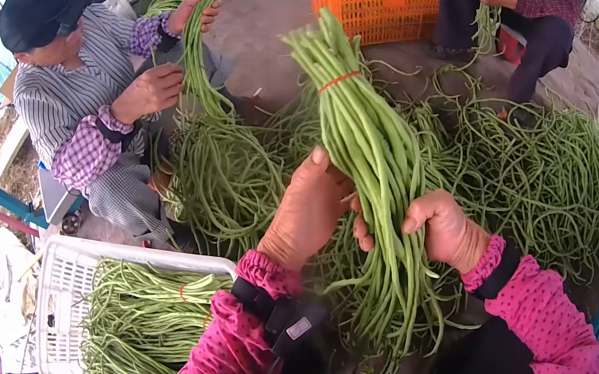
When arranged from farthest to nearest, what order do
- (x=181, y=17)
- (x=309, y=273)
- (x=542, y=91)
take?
(x=542, y=91)
(x=309, y=273)
(x=181, y=17)

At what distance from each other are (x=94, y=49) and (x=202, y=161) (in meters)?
0.441

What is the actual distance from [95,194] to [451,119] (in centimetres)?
103.7

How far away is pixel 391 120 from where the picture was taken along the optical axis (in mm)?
256

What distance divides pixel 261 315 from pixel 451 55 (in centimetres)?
111.6

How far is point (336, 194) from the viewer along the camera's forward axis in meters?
0.334

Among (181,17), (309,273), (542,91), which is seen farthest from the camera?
(542,91)

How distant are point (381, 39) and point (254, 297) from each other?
110.5cm

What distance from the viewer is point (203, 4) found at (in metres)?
0.496

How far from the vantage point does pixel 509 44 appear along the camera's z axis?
831mm

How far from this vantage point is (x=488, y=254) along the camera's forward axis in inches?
9.77

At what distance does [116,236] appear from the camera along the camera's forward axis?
0.885m

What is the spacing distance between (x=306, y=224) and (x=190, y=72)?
479mm

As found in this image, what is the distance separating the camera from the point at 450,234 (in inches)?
10.51

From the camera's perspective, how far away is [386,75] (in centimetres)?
95.9

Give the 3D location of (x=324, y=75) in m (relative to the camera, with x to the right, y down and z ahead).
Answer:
(0.023, -0.104, 0.255)

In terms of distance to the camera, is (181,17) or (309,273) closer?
(181,17)

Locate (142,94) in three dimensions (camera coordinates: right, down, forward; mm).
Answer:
(-283, -168, 445)

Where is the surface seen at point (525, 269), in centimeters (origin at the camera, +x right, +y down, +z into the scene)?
(24.1, 8.8, 22.8)

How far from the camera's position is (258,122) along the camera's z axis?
98.4cm

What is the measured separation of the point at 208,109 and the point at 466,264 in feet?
2.102

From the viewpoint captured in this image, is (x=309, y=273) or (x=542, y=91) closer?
(x=309, y=273)
